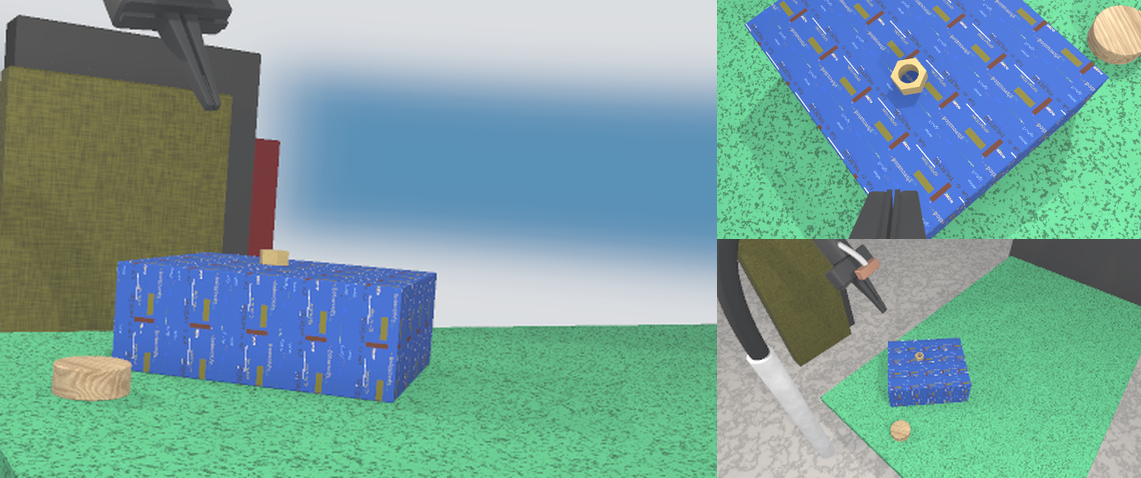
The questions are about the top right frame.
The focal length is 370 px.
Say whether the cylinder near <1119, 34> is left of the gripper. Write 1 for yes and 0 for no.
0
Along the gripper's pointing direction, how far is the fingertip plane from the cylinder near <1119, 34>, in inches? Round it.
11 in.
